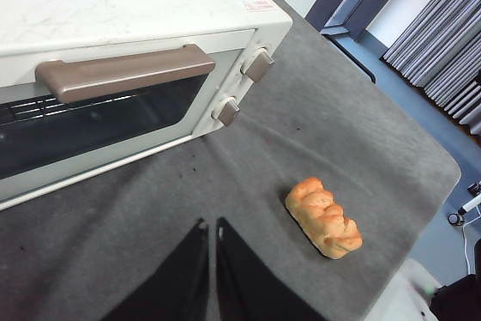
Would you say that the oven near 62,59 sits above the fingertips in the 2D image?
Yes.
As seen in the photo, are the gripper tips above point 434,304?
Yes.
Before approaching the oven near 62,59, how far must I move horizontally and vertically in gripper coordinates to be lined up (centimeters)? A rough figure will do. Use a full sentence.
The alignment correction needed for the oven near 62,59 in the tool frame is 9 centimeters to the left and 3 centimeters up.
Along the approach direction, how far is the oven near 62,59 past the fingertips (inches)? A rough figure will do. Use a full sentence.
Counting only the direction the gripper points, the oven near 62,59 is ahead of the jaw tips by 5 inches.
